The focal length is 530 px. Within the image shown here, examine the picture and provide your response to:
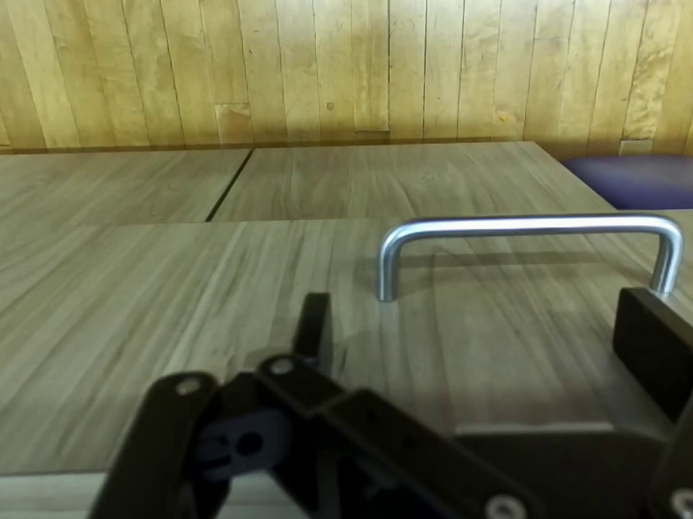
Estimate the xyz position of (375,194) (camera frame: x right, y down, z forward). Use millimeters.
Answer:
(35, -77, 615)

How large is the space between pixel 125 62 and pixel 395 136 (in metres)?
0.45

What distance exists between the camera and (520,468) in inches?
3.26

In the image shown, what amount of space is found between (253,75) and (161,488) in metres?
0.85

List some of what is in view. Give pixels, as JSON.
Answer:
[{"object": "silver bar handle", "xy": [531, 225]}]

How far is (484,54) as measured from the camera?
83.6cm

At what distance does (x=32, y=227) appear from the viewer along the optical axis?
56.0 cm

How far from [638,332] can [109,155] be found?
81.0 centimetres

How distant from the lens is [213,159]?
770 millimetres

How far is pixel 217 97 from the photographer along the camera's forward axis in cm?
87.1

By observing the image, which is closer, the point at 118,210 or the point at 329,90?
the point at 118,210

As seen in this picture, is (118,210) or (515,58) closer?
(118,210)

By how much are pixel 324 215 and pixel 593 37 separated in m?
0.58

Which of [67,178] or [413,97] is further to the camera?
[413,97]

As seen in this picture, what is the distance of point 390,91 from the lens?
2.830 ft

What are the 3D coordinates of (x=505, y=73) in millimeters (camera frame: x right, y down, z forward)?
(262, -305, 850)

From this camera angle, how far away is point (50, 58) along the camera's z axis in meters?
0.85

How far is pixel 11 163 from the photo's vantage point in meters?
0.79
